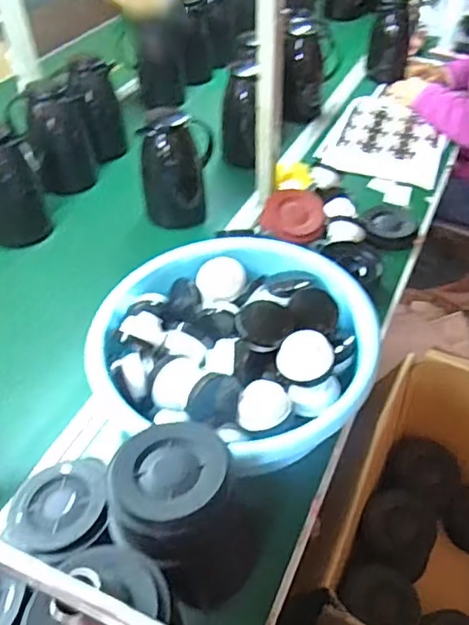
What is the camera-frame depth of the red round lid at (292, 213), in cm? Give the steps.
Edges: (259, 217), (326, 216)
Real size parallel to the image plane ≈ 13.2 cm
Size in the image = sqrt((326 - 259)^2 + (217 - 216)^2) = 67 px
Focal length ≈ 560 px
Depth = focal length * real size / size in the image = 560 * 13.2 / 67 = 110.3 cm
